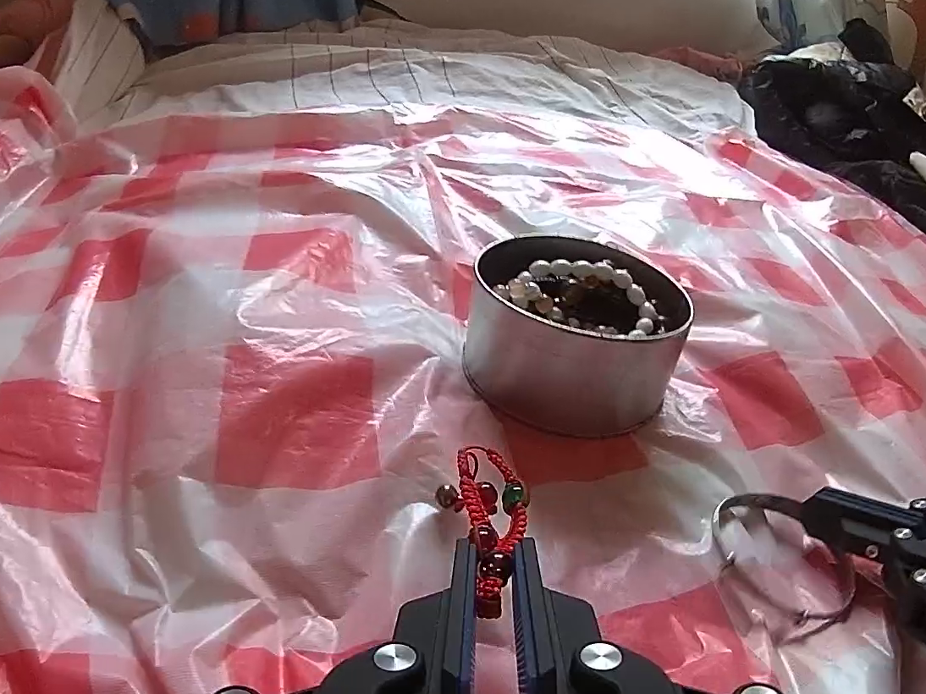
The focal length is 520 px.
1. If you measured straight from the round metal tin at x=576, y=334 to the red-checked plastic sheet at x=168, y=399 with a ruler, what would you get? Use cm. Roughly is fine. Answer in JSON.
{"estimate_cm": 15}
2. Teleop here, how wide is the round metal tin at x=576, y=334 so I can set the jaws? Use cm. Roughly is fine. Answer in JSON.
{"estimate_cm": 9}
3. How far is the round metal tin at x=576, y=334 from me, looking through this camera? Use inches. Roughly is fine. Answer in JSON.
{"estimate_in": 7}
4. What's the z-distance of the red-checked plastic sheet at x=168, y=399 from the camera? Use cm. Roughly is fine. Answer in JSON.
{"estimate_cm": 16}
